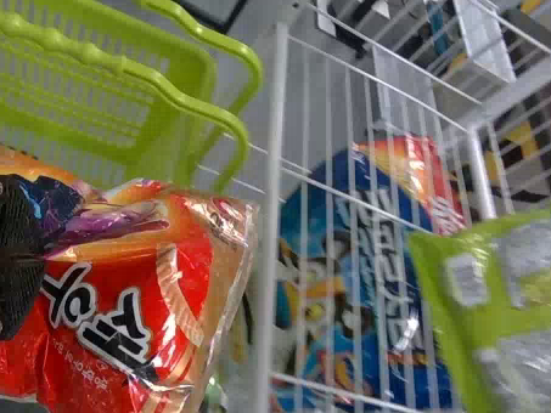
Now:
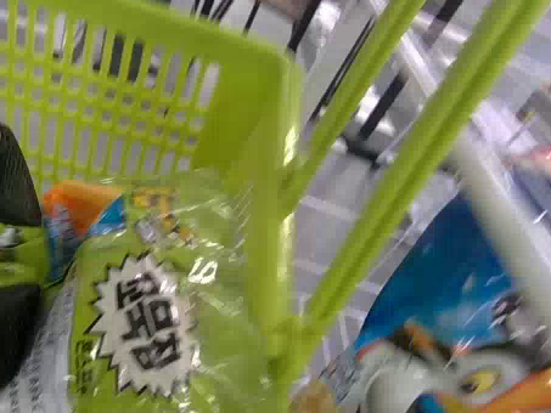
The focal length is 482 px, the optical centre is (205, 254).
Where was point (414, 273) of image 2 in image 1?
[292, 206]
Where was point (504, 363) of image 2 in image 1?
[319, 269]
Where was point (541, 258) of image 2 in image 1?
[269, 241]
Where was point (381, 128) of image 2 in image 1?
[375, 11]
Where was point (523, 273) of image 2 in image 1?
[262, 246]
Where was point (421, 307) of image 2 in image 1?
[289, 229]
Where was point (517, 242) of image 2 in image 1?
[266, 232]
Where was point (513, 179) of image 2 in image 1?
[350, 160]
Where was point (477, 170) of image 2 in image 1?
[268, 192]
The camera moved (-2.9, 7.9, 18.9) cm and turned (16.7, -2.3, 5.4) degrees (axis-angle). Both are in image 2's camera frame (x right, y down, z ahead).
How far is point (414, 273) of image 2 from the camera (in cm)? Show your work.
Same point in image 1: (292, 206)
Lens distortion: small
With the camera's turn undone = (292, 206) rotated by (-16.7, 2.3, -5.4) degrees = (315, 339)
Parallax in x = 315 - 414 = -99 px
Pixels from centre = 315 - 205 = 110 px
Depth = (focal length × move right - pixels from centre × move ahead) / parallax = (482 × (-2.9) - 110 × 18.9) / (-99) = (-1397.8 - 2079) / (-99) = -3476.8 / (-99) = 35.1 cm
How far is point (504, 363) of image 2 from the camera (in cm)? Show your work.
Same point in image 1: (319, 269)
Lens distortion: small
With the camera's turn undone = (319, 269) rotated by (-16.7, 2.3, -5.4) degrees = (354, 403)
Parallax in x = 354 - 504 = -150 px
Pixels from centre = 354 - 205 = 149 px
Depth = (focal length × move right - pixels from centre × move ahead) / parallax = (482 × (-2.9) - 149 × 18.9) / (-150) = (-1397.8 - 2816.1) / (-150) = -4213.9 / (-150) = 28.1 cm
